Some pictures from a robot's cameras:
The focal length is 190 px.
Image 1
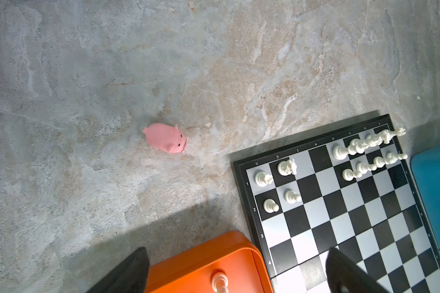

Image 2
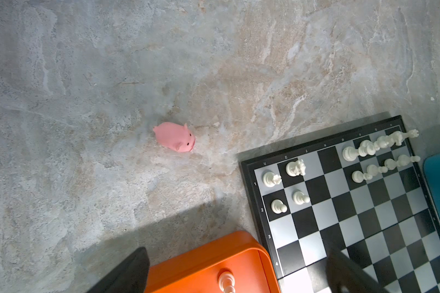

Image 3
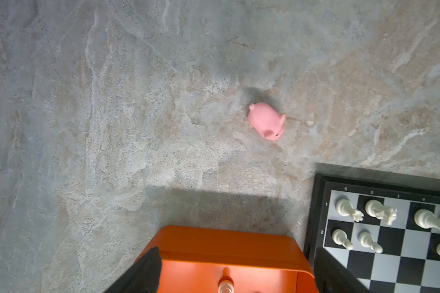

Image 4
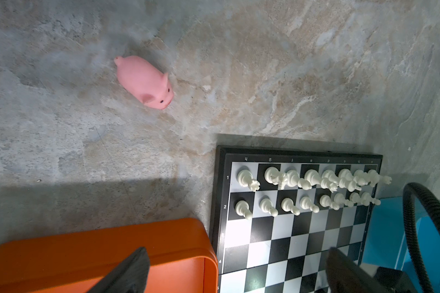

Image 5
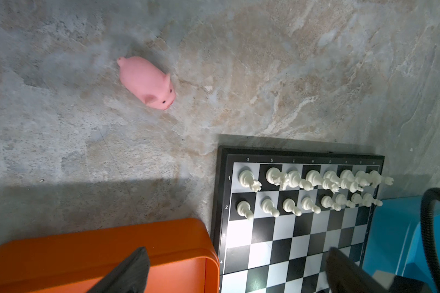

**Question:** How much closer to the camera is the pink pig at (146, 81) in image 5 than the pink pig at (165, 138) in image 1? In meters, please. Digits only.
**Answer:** 0.065

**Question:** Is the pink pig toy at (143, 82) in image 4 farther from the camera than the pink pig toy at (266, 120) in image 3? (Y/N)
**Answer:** N

